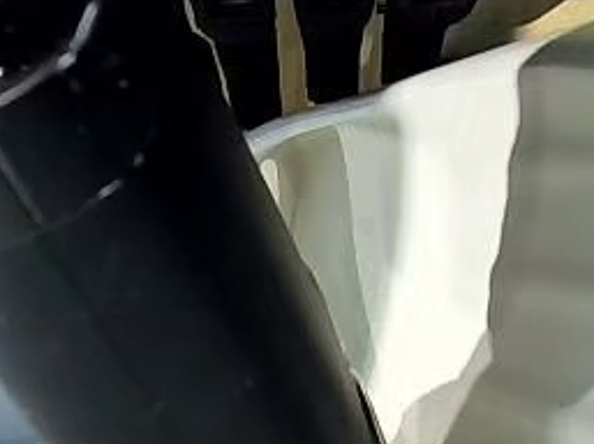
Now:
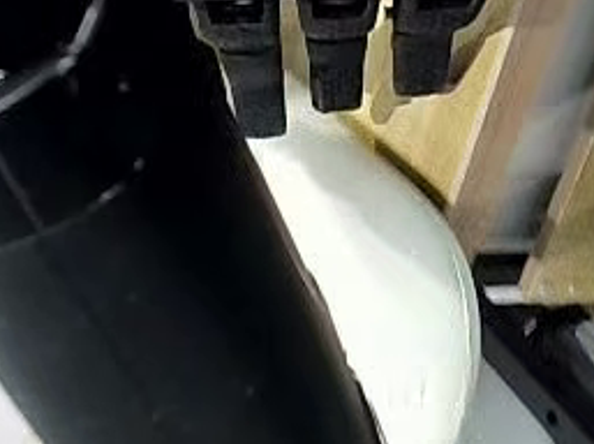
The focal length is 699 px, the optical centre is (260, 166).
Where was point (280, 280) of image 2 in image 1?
on the gripper
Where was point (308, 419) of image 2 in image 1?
on the gripper
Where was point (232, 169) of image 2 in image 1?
on the gripper
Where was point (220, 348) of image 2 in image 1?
on the gripper
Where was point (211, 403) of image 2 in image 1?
on the gripper
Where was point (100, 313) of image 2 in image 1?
on the gripper
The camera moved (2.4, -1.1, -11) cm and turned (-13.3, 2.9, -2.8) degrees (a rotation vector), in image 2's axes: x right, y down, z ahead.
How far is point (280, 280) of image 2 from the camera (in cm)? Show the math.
In image 1: it moves with the camera, so can't triangulate
Depth by eye ≈ 7.2 cm
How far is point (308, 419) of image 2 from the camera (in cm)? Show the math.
In image 1: it moves with the camera, so can't triangulate
Depth by eye ≈ 7.5 cm
